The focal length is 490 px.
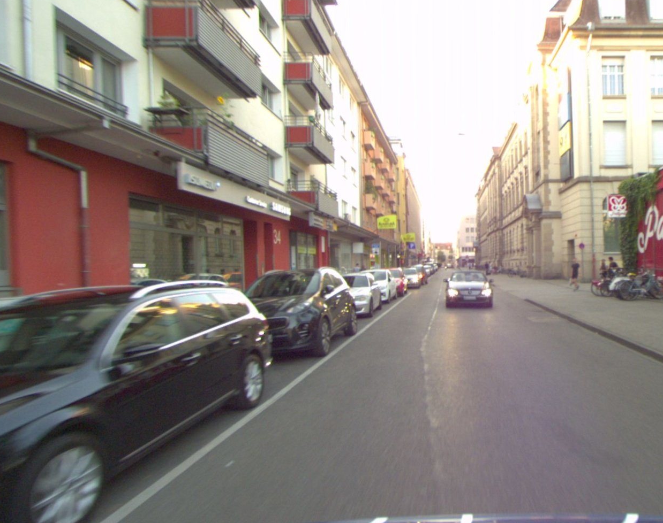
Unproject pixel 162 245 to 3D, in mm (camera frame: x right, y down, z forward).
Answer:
(-12212, -1148, 43059)

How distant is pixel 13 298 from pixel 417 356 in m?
6.61

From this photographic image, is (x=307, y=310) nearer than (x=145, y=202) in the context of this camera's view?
Yes

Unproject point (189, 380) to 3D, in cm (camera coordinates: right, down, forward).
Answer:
(-117, 107, 483)

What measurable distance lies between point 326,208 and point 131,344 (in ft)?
58.1

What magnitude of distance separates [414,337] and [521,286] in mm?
21004

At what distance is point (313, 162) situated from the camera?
25.3 meters

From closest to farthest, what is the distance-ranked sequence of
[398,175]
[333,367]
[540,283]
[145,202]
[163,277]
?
[333,367], [145,202], [540,283], [163,277], [398,175]

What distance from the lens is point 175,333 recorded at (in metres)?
5.03

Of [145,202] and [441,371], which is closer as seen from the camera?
[441,371]

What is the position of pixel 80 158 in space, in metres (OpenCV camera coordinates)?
(-4.53, -1.96, 11.15)

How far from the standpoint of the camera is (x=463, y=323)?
12.9m

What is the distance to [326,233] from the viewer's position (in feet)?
96.6

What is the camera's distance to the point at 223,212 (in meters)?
16.8

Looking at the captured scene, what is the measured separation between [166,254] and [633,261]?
3498 centimetres

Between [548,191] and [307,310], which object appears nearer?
[307,310]

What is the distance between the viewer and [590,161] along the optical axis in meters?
29.9

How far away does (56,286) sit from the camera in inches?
412

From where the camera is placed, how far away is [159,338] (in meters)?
4.90

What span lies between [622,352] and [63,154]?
11.0 m

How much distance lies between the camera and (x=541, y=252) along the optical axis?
122 feet

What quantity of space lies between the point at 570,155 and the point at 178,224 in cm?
3105

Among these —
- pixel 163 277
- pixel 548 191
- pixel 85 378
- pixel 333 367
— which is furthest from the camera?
pixel 163 277
